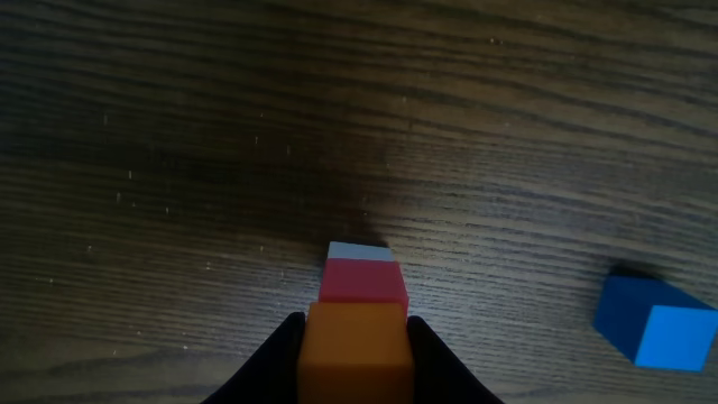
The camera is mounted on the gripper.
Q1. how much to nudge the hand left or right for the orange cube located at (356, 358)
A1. Right: 0.1 centimetres

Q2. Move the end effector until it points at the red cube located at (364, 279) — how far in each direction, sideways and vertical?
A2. Right: 0.3 centimetres; up: 0.3 centimetres

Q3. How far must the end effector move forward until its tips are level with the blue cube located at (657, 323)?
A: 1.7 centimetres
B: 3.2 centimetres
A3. B: 3.2 centimetres

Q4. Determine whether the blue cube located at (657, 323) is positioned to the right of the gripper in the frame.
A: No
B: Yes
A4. B: Yes

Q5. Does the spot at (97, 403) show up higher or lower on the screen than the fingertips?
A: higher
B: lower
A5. B: lower

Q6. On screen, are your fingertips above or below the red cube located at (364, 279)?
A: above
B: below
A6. B: below

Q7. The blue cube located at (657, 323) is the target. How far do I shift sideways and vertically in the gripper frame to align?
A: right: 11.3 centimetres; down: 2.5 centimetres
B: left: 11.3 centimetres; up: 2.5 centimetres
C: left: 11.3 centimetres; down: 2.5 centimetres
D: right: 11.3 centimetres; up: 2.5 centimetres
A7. A: right: 11.3 centimetres; down: 2.5 centimetres

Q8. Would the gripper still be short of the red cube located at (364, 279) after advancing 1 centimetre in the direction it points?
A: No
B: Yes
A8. B: Yes

